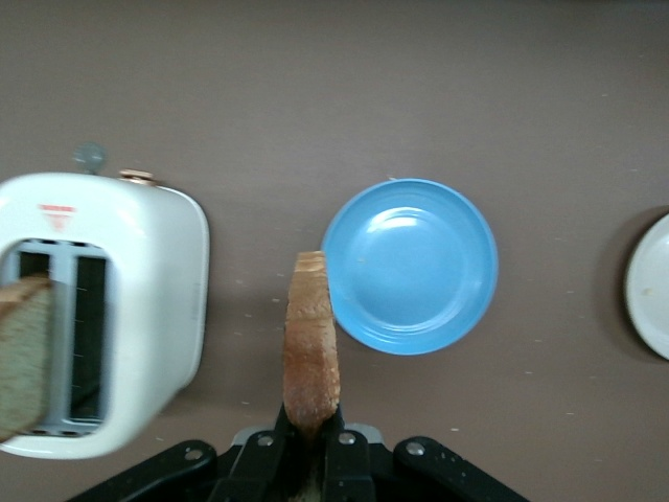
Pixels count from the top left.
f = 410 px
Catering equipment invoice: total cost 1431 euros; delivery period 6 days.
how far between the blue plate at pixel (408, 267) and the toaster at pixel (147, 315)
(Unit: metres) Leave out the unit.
0.281
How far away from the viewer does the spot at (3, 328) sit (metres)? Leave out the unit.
0.257
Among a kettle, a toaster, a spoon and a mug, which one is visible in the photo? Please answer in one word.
Toaster
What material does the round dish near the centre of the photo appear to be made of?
It appears to be plastic.
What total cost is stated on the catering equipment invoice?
1431 euros
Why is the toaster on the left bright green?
It is not green; it is white.
